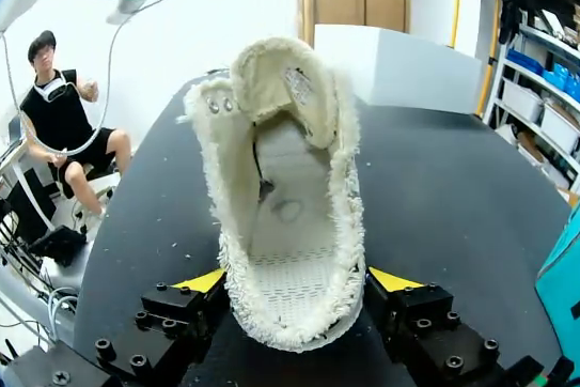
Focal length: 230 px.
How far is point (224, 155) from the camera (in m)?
0.120
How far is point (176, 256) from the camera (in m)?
0.141
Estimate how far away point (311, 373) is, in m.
0.088
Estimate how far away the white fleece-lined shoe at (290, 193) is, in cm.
11.2
